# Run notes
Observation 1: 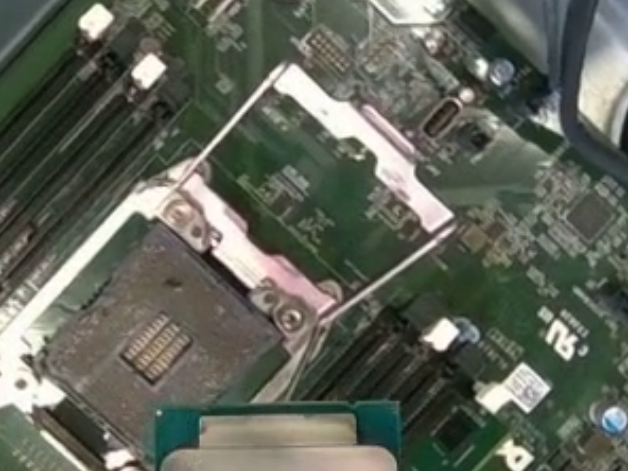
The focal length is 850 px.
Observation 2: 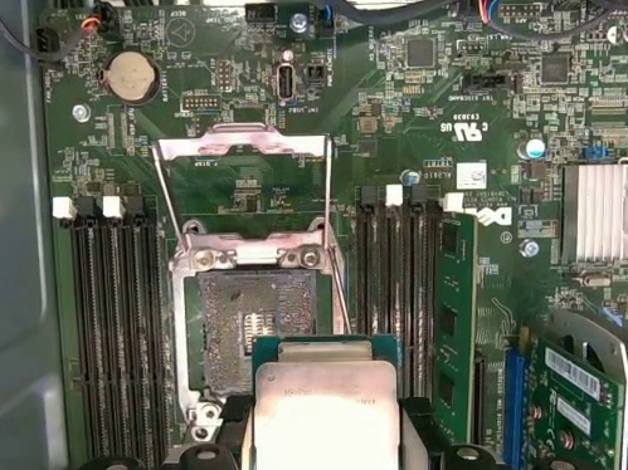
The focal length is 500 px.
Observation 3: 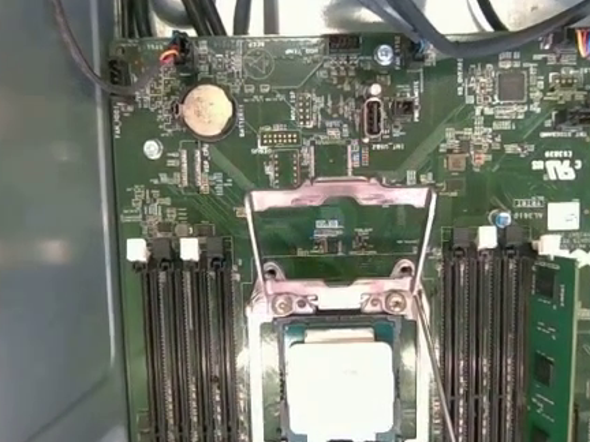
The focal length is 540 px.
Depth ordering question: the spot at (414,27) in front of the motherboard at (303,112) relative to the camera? yes
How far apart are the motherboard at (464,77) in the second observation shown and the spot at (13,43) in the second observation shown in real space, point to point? 7.0 inches
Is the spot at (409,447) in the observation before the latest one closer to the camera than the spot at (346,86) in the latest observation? yes
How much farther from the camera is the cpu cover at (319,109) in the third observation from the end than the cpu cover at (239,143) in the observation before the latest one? 1.8 inches
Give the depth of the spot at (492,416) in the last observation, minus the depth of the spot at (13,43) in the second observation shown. 1.7 inches
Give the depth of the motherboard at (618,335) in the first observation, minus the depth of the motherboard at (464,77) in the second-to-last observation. 2.5 inches
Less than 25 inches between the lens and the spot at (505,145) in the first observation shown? yes
